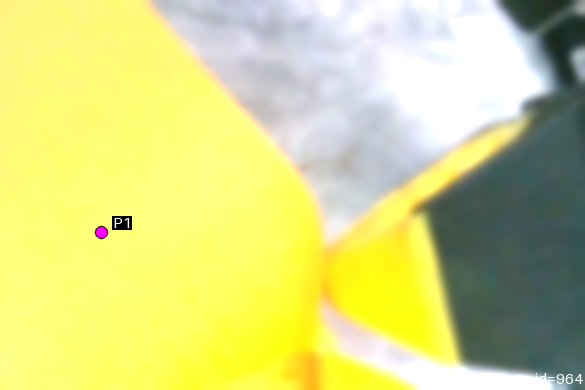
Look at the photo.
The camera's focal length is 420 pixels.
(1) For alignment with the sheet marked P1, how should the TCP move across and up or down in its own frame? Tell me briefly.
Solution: About 61mm left and 18mm up.
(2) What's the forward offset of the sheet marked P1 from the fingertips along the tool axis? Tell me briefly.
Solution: Around 36mm to go.
